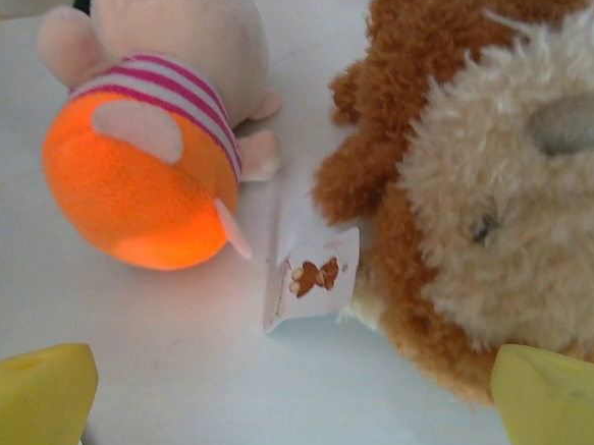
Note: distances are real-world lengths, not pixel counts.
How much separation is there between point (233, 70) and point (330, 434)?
0.526ft

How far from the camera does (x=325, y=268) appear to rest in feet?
0.478

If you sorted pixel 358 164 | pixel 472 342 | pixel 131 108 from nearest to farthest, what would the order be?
pixel 472 342, pixel 131 108, pixel 358 164

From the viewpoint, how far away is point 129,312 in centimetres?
17.8

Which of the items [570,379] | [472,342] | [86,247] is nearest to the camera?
[570,379]

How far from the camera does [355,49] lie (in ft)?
0.934

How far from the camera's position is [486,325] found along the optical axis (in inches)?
3.72

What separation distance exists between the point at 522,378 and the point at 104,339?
0.159 meters

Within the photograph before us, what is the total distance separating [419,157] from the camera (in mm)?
113

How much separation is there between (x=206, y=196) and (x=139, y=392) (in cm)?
8.2

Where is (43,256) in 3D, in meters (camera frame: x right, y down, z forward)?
(-0.133, 0.018, 0.206)

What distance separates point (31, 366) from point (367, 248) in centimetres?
10.3

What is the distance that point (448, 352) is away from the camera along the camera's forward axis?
0.107 m

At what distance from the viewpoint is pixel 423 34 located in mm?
142

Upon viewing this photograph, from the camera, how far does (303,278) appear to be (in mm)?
151

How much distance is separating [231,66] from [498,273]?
0.493ft

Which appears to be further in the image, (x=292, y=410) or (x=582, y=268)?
(x=292, y=410)

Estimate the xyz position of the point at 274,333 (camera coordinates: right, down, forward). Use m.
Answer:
(-0.009, 0.045, 0.163)

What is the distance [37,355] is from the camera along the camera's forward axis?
0.084 metres

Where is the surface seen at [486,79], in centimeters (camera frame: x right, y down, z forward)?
(4.6, -3.5, 9.7)

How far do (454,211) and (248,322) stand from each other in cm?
10.2

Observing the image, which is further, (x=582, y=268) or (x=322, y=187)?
(x=322, y=187)

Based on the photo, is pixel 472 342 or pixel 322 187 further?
pixel 322 187
